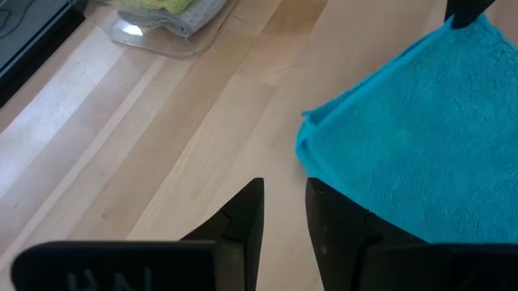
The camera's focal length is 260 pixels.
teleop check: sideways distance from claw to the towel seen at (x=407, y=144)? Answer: It comes to 8.9 centimeters right.
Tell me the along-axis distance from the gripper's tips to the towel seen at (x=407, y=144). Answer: Around 7.2 centimeters forward.
